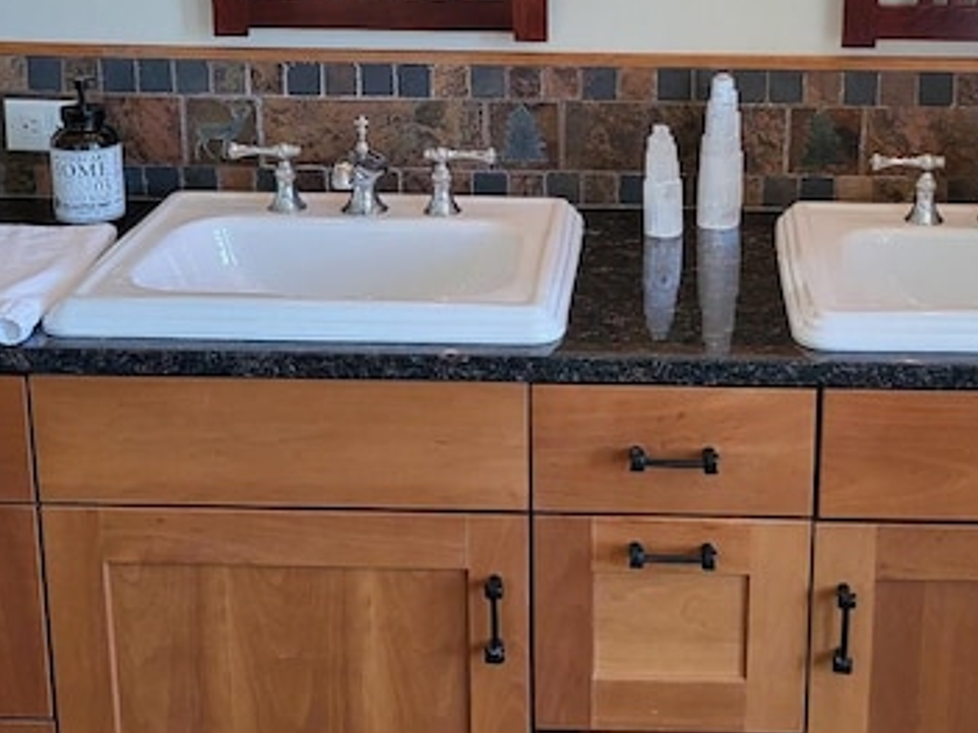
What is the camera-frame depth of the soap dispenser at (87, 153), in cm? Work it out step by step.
Edge pixels: (80, 81), (91, 225)
Real size across the line of sight ≈ 18.6 cm
Size in pixels = √((91 - 80)² + (225 - 81)²) = 144 px
Focal length ≈ 1680 px
Distance from the camera = focal length × real size / size in pixels = 1680 × 18.6 / 144 = 217.0 cm
